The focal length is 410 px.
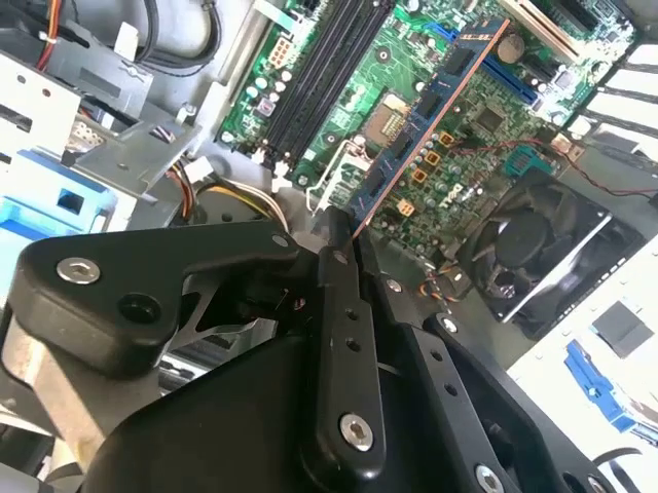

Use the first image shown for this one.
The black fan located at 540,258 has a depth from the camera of 26cm.
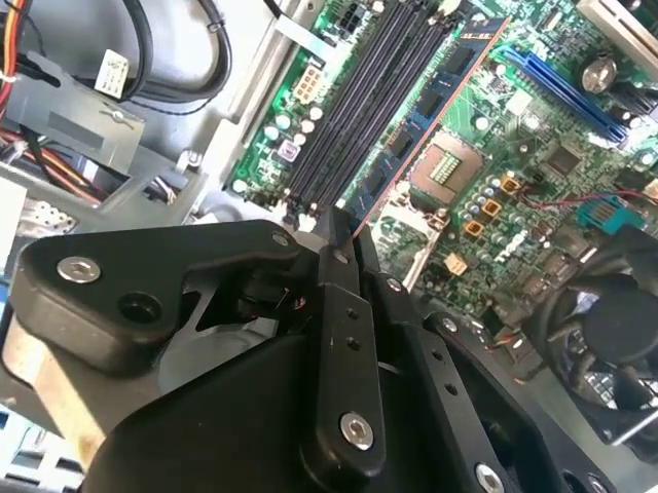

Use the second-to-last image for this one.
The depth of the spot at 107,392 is 6cm.
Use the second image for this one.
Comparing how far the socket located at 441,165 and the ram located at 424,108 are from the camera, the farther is the socket.
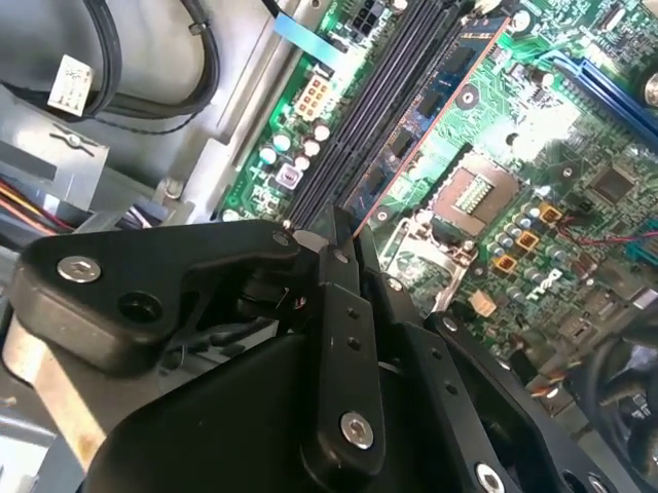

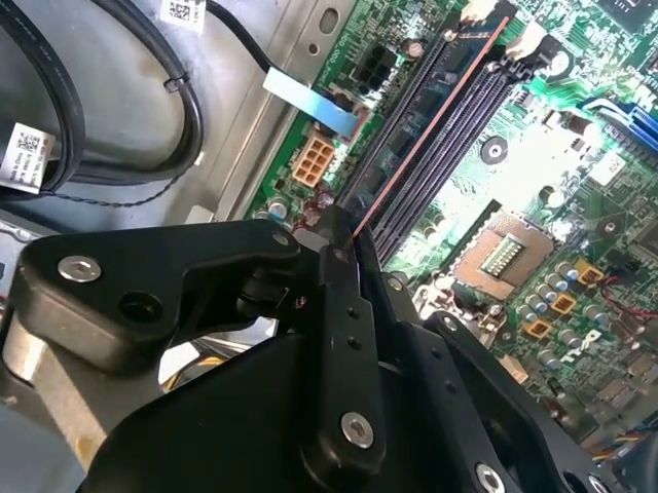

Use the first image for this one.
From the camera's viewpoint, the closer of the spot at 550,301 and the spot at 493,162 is the spot at 550,301.
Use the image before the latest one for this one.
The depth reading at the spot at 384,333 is 10cm.
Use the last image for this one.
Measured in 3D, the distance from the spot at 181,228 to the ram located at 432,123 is 11cm.
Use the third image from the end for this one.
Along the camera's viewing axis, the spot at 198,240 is 9cm out.
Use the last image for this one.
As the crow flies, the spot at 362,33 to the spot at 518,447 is 14cm.
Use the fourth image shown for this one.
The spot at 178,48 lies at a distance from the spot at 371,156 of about 9cm.
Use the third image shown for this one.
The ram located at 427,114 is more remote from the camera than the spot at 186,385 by 8cm.
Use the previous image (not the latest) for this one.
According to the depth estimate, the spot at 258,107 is 21cm from the camera.
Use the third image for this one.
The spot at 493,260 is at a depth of 25cm.
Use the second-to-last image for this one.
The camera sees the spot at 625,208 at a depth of 24cm.
